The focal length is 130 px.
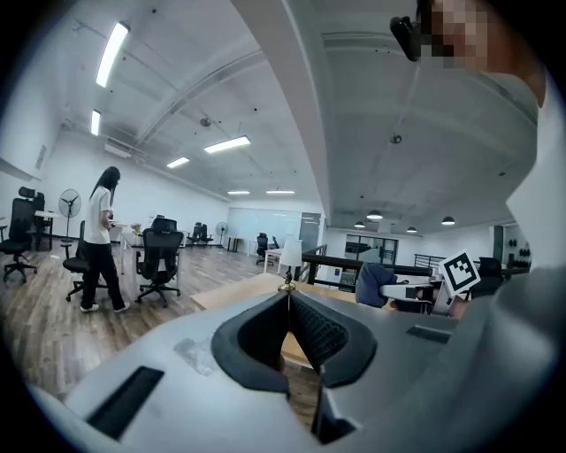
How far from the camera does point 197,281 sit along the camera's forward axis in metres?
2.206

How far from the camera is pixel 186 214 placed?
4.697 metres

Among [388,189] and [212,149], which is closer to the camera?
[212,149]

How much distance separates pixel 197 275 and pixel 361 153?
471.2 centimetres

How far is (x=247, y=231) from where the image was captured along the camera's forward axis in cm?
612.4

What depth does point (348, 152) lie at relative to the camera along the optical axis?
9.380 ft

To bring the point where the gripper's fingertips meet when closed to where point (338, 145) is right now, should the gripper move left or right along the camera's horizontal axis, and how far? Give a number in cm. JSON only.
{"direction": "right", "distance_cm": 120.6}

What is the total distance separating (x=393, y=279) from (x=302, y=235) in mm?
5406

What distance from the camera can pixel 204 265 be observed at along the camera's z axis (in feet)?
10.602

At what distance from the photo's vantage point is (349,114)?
183.7 centimetres

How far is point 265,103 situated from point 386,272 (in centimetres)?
305.7

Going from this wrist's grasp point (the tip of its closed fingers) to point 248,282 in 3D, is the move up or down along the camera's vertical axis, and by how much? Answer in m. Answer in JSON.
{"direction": "down", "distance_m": 0.374}

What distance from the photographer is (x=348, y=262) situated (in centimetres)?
107.3

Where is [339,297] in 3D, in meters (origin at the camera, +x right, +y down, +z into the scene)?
(0.384, 0.512, 0.855)

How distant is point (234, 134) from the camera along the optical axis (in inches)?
113.70

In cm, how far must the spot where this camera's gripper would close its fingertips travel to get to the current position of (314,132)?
135.3

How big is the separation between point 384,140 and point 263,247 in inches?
180.11

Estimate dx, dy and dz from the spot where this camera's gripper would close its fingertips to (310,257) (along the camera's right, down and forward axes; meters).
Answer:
(0.220, 0.231, 1.061)

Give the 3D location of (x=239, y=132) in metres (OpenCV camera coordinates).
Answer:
(-1.121, -2.284, 2.766)

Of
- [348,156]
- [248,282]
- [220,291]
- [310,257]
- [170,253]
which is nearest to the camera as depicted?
[220,291]

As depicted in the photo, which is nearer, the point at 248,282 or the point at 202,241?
the point at 248,282

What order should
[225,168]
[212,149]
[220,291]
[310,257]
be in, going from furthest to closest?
[225,168], [212,149], [310,257], [220,291]

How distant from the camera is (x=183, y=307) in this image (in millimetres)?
1316

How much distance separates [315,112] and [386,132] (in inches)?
90.84

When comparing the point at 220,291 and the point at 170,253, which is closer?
the point at 220,291

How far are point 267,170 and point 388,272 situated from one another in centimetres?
503.6

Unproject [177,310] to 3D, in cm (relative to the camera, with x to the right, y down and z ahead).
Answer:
(-131.1, 103.0, 119.8)
